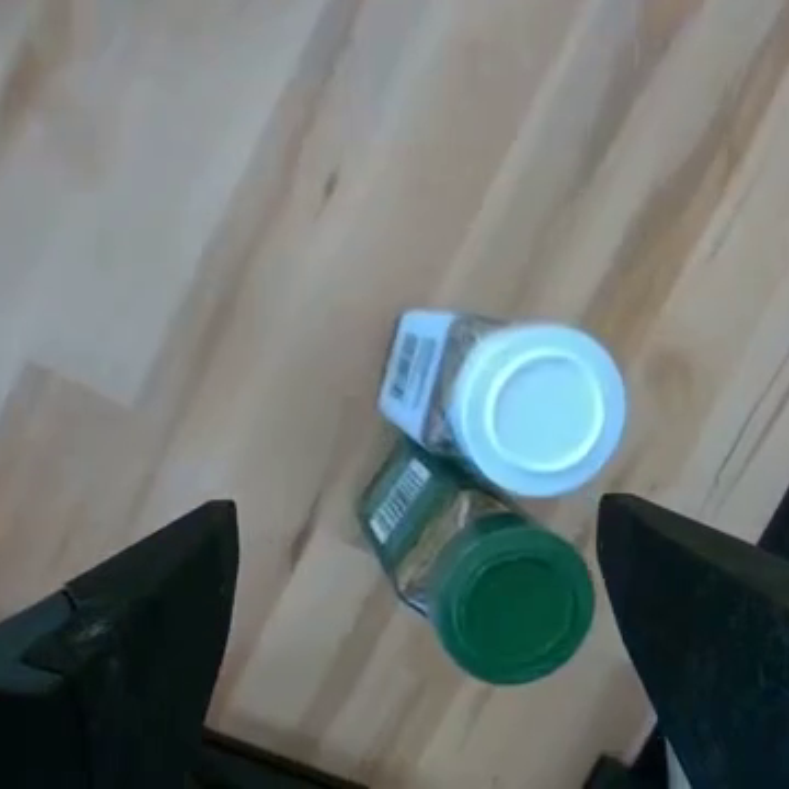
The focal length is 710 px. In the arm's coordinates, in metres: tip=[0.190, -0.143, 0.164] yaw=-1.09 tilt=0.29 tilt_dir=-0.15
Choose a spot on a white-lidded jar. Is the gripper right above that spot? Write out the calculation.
White-lidded jar: at (531, 410)
Where the gripper would land: (296, 397)
Offset right in the picture ~ 0.050 m
Offset up in the picture ~ 0.008 m
Picture right, in the arm's axes = (cos(yaw), sin(yaw)) = (cos(-1.09), sin(-1.09)) = (0.462, -0.887)
Picture up, in the arm's axes = (-sin(yaw), cos(yaw)) = (0.887, 0.462)
Move = offset right * picture right + offset up * picture up = 0.050 * (0.462, -0.887) + 0.008 * (0.887, 0.462) = (0.030, -0.041) m
New position = tip + move = (0.190, -0.143) + (0.030, -0.041) = (0.220, -0.184) m
Distance to move = sqrt(0.030**2 + (-0.041)**2) = 0.051 m
Lined up (within 0.02 m)? 0.051 >= 0.02, so no
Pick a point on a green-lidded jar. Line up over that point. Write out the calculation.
Green-lidded jar: at (505, 603)
Where the gripper would land: (296, 397)
Offset right in the picture ~ 0.044 m
Offset up in the picture ~ -0.045 m
Picture right, in the arm's axes = (cos(yaw), sin(yaw)) = (cos(-1.09), sin(-1.09)) = (0.462, -0.887)
Picture up, in the arm's axes = (-sin(yaw), cos(yaw)) = (0.887, 0.462)
Move = offset right * picture right + offset up * picture up = 0.044 * (0.462, -0.887) + (-0.045) * (0.887, 0.462) = (-0.020, -0.060) m
New position = tip + move = (0.190, -0.143) + (-0.020, -0.060) = (0.170, -0.203) m
Distance to move = sqrt((-0.020)**2 + (-0.060)**2) = 0.063 m
Lined up to begin with (within 0.02 m)? 0.063 >= 0.02, so no
